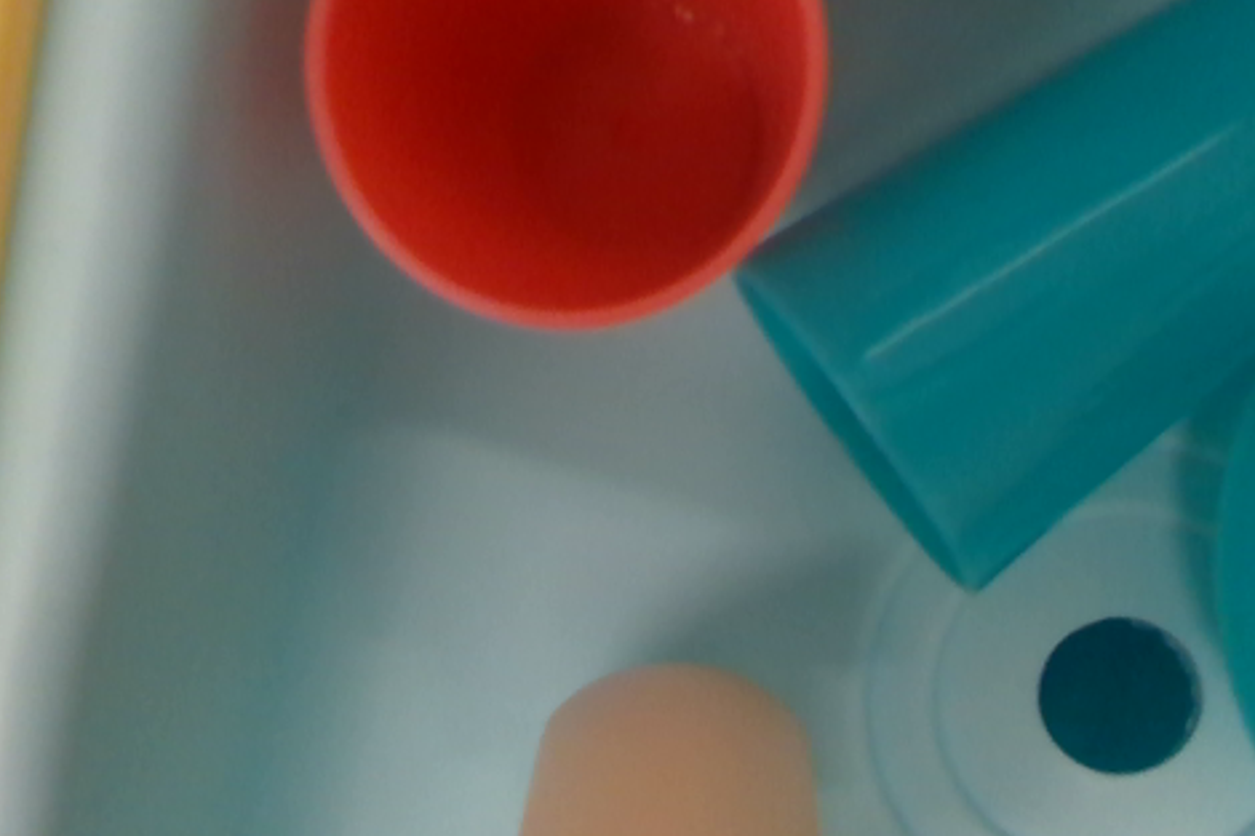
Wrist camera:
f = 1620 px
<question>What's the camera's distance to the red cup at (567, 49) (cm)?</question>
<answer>Maybe 17.8 cm.</answer>
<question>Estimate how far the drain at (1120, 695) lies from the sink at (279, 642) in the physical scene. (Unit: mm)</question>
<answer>Straight line: 96 mm.</answer>
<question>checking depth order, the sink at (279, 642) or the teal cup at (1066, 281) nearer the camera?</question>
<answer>The teal cup is the nearer one.</answer>
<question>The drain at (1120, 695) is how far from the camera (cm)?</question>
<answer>The depth is 19.0 cm.</answer>
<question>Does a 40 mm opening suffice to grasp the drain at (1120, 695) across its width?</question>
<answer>yes</answer>
